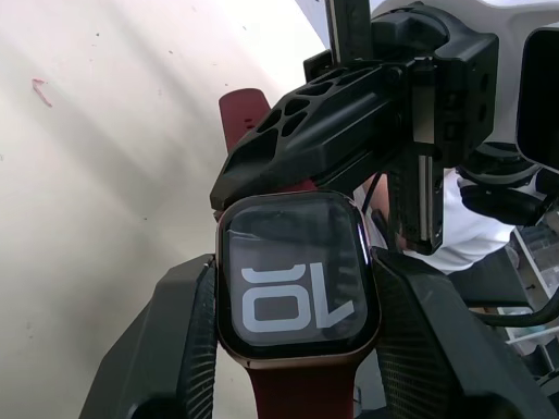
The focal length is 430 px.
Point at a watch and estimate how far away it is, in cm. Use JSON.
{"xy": [297, 298], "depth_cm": 8.8}
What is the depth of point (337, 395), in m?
0.087
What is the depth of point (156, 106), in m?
0.237
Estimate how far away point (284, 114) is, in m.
0.123
